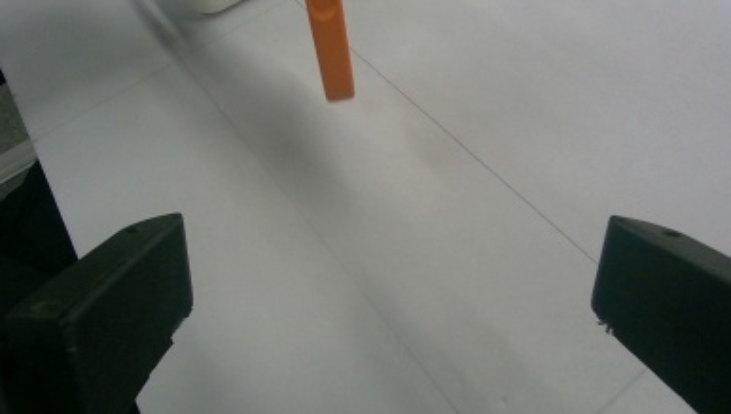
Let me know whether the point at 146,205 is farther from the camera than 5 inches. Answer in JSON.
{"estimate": true}

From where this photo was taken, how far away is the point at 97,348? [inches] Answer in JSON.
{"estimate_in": 2.3}

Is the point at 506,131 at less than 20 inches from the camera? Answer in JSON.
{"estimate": true}

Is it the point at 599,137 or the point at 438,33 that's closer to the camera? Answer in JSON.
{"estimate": "point at 599,137"}

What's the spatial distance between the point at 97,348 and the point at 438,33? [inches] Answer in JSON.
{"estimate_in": 10.4}

